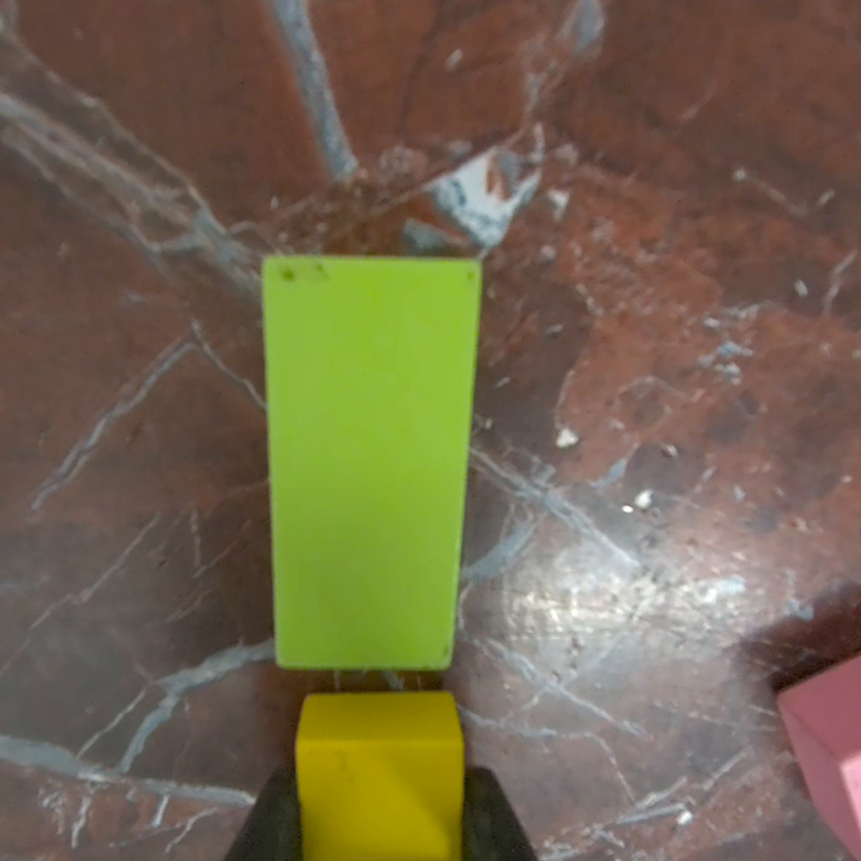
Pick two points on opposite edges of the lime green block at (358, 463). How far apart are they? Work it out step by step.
Physical size ≈ 2.4 cm
Edge pixels: (270, 463), (466, 463)
Size in the image = 466 - 270 = 196 px
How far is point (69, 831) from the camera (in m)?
0.103
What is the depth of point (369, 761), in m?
0.083
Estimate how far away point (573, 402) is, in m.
0.081
